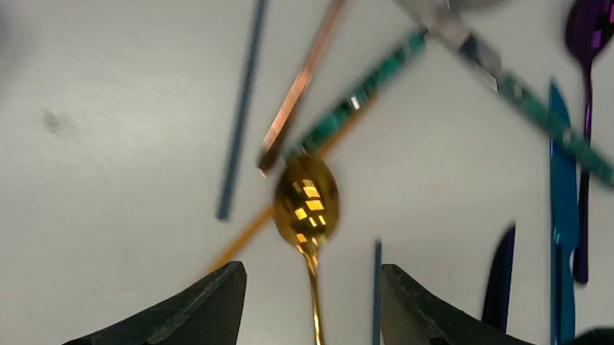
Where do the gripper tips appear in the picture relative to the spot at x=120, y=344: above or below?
Above.

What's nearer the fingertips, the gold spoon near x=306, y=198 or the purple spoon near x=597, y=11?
The gold spoon.

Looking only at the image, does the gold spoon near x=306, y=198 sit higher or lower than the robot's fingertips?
Higher.

